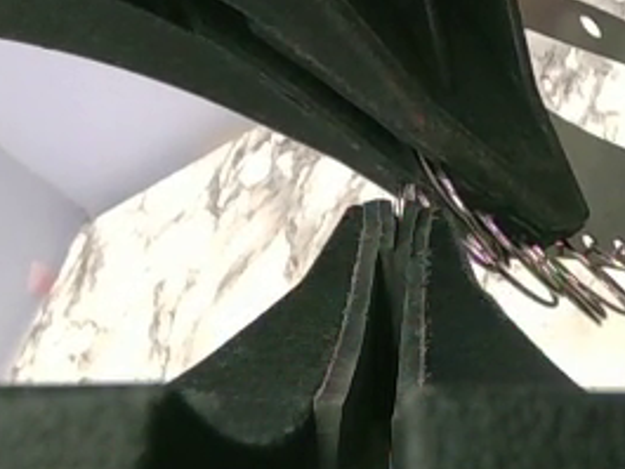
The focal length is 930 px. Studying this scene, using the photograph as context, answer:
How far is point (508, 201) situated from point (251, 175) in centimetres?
68.8

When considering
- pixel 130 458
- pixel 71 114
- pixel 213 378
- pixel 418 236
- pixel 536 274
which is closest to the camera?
pixel 130 458

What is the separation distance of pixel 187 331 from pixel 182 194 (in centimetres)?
21.8

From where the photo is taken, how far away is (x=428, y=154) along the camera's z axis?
16.7 centimetres

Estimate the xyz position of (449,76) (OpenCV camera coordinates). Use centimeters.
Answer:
(2.5, -2.9, 16.8)

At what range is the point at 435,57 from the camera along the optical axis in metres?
0.167

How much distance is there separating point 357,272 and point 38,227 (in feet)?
3.132

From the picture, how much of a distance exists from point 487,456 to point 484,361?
53 millimetres

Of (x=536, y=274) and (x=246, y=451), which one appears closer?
(x=246, y=451)

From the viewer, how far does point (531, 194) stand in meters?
0.171

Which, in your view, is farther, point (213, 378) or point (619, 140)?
point (619, 140)

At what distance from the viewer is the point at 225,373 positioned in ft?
0.279

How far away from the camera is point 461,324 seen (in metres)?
0.096

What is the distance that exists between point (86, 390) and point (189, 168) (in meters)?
0.927

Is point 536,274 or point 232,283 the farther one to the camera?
point 232,283

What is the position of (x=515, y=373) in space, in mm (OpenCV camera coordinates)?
(18, 12, 82)

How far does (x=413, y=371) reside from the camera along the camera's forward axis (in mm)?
82

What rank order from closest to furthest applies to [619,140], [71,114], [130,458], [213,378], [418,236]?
[130,458] < [213,378] < [418,236] < [619,140] < [71,114]

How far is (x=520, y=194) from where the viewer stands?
0.558ft

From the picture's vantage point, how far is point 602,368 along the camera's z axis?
0.444 m

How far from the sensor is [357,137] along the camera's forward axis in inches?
6.68

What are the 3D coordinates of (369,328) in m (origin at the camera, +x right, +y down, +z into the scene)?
(0.006, 0.009, 0.096)

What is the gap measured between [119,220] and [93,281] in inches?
3.38
